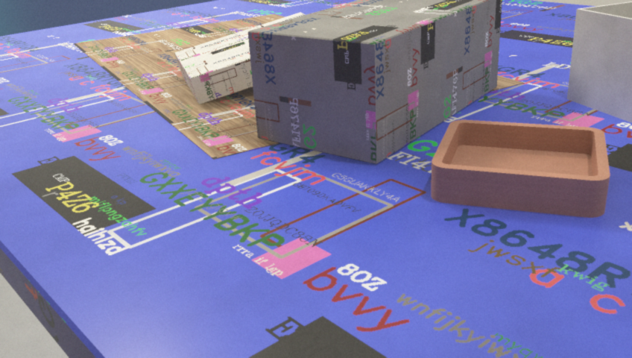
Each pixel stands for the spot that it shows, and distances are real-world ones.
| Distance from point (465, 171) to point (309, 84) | 5.2 inches |
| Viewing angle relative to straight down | 66 deg |
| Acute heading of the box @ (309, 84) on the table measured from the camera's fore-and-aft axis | 38 deg |
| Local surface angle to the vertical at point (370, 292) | 90 deg |
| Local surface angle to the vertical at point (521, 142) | 0 deg |
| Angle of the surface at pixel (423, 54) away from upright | 0 deg |
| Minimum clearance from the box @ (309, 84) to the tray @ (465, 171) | 1.2 inches |
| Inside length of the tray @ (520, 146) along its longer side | 3.3 inches |
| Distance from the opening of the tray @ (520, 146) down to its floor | 0.6 inches |
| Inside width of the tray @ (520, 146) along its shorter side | 2.9 inches |
